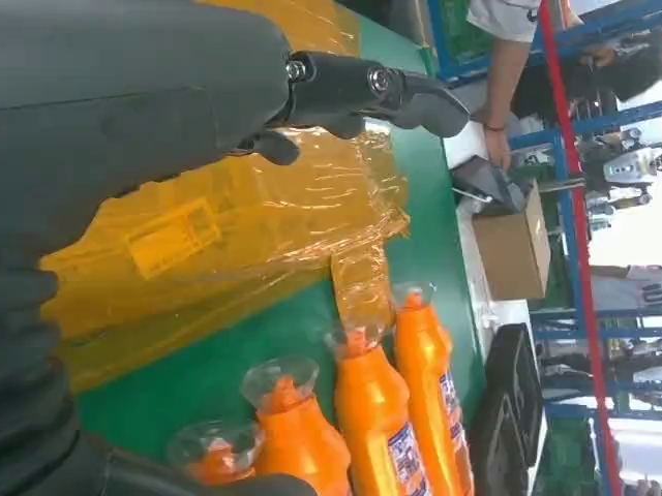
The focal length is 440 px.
Question: i need the depth for the surface at (478, 69)
Use centimeters. Digits only.
Answer: 253.4

Question: the depth at the surface at (254, 383) (centimeters)? Digits only.
Answer: 36.4

Question: Tell me how far into the scene the surface at (508, 75) sits, measured from the camera. Use centimeters. Digits only.
Answer: 111.6

Question: Given 30 cm, is the surface at (281, 378) nearer the camera than that?
Answer: no

